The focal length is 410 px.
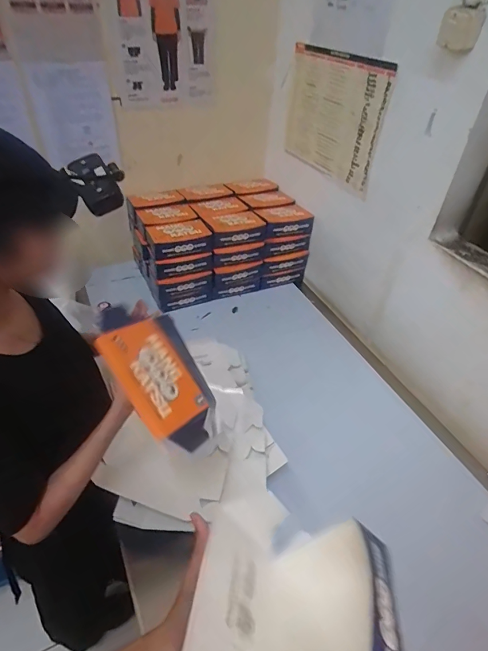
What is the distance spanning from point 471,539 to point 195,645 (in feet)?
2.718

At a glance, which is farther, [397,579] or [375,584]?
[397,579]

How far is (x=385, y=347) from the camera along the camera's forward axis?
48.26 inches

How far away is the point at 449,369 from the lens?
103.8 cm

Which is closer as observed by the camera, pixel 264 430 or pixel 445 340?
pixel 264 430

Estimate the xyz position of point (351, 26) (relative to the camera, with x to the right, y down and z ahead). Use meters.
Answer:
(0.277, -0.767, 1.043)

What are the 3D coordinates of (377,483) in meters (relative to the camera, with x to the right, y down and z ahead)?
(0.336, 0.399, 1.026)

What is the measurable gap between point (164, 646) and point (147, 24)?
1.508m

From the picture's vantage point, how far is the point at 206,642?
0.344 meters

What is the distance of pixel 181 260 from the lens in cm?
123.9

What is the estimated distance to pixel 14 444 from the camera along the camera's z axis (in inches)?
28.26

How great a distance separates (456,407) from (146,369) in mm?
812

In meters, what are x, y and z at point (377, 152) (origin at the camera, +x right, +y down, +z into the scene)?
(0.344, -0.446, 1.048)

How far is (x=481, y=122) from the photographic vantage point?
813mm

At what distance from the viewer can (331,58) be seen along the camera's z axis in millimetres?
1157

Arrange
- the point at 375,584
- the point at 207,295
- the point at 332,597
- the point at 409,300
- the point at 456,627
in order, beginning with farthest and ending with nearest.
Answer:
the point at 207,295 > the point at 409,300 > the point at 456,627 > the point at 332,597 > the point at 375,584

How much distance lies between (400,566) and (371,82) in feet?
3.873

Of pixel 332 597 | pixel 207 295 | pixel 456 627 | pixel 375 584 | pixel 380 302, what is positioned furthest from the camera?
pixel 207 295

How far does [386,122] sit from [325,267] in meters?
0.511

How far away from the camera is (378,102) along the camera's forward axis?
101.4 centimetres

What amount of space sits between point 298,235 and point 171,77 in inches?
25.36

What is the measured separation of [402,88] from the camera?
36.92 inches

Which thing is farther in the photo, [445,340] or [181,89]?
[181,89]
